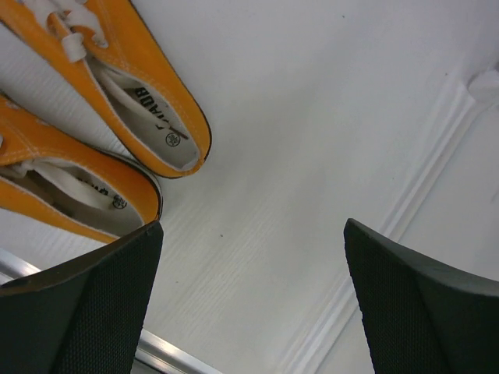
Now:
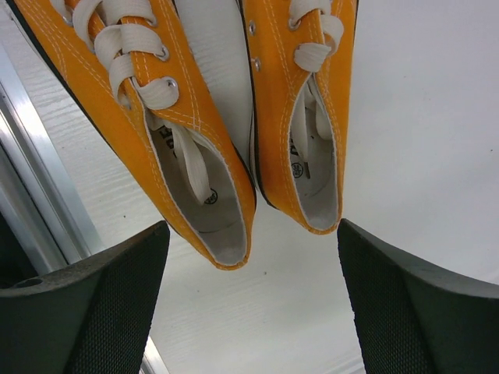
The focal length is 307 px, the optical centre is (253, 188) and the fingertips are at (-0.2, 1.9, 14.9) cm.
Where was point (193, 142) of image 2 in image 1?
[56, 168]
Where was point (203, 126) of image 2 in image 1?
[41, 150]
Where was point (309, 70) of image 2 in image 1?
[78, 59]
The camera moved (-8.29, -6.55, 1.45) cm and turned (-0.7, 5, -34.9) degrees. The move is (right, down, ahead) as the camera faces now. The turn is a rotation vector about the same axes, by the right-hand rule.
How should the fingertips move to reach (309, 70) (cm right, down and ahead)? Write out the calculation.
Same point in image 1: (78, 59)
Lens distortion: small
With the camera's turn undone = (78, 59) rotated by (0.7, -5, 34.9) degrees = (155, -40)
Disparity in x = 155 − 309 = -154 px
Pixels from centre = 155 − 253 = -98 px
Depth = (focal length × move right − pixels from centre × move ahead) ÷ disparity = (307 × (-8.29) − (-98) × 1.45) ÷ (-154) = (-2545.03 − (-142.1)) ÷ (-154) = -2402.93 ÷ (-154) = 15.6 cm
Right of the camera = (x − centre x) × depth ÷ focal length = (309 − 253) × 15.6 ÷ 307 = 2.8 cm
Down from the camera = (y − centre y) × depth ÷ focal length = (70 − 188) × 15.6 ÷ 307 = -6.0 cm
Offset = (right, down, depth) − fingertips = (2.8, -6.0, 15.6) − (-0.2, 1.9, 14.9) = (3.0, -7.9, 0.7) cm
Between the fingers? no
